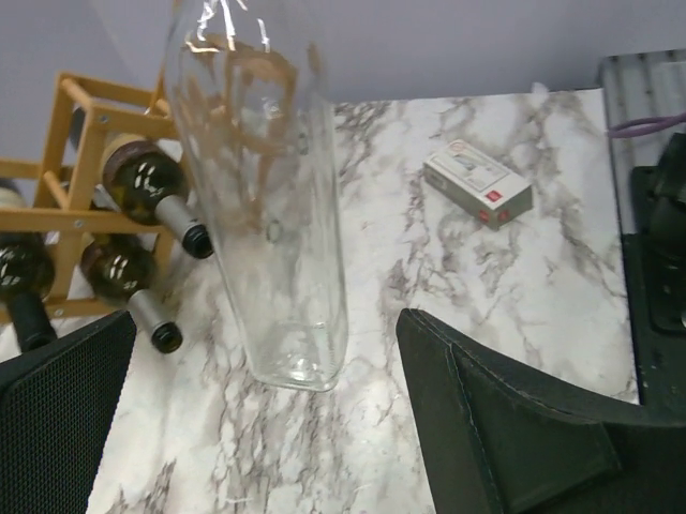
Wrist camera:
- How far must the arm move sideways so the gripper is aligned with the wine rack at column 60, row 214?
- Roughly 20.1 cm left for the wine rack at column 60, row 214.
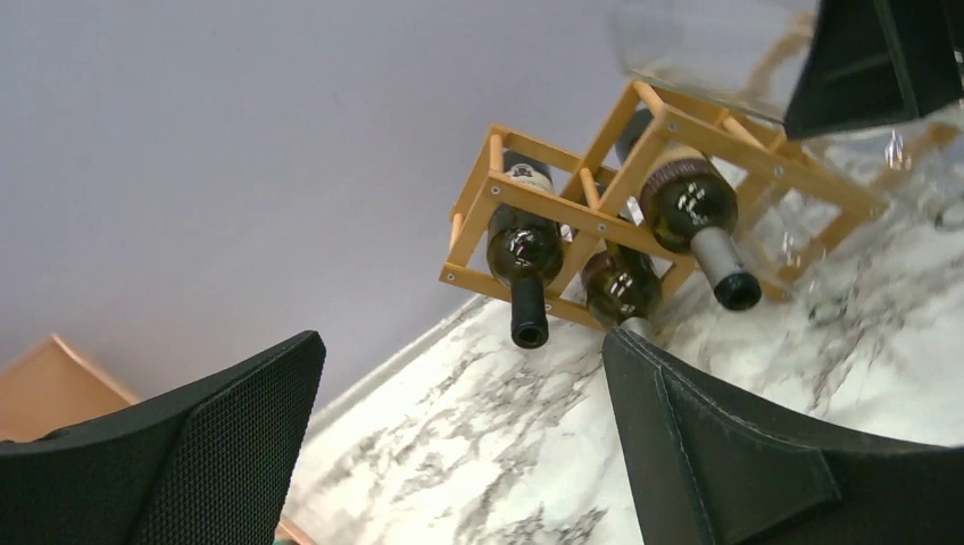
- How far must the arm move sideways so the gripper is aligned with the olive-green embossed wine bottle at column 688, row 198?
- Roughly 17.4 cm right for the olive-green embossed wine bottle at column 688, row 198.
